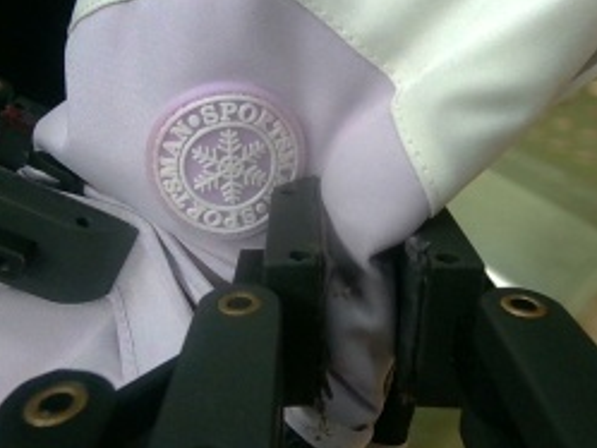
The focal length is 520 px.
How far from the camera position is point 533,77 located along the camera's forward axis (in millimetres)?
75

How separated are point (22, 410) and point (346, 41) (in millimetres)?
68

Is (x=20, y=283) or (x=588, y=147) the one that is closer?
(x=20, y=283)

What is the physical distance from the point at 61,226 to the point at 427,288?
0.068m

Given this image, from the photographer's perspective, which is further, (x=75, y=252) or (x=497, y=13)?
(x=75, y=252)

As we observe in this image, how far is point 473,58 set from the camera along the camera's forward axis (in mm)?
76

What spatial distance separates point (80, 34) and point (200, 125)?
0.088 ft

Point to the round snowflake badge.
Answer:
(226, 168)

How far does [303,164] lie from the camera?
9.6 cm

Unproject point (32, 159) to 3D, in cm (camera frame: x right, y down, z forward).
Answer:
(-6.8, -1.7, 13.2)

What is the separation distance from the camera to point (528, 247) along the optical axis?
0.914ft

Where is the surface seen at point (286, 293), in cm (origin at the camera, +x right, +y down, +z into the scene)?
(-0.2, 1.0, 7.5)

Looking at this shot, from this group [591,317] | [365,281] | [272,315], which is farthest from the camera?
[591,317]

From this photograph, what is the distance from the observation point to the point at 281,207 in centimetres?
8.9

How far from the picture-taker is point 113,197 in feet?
0.354

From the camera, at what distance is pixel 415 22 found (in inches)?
3.15

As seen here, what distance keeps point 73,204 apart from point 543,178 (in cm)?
27.0

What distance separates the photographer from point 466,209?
0.998ft
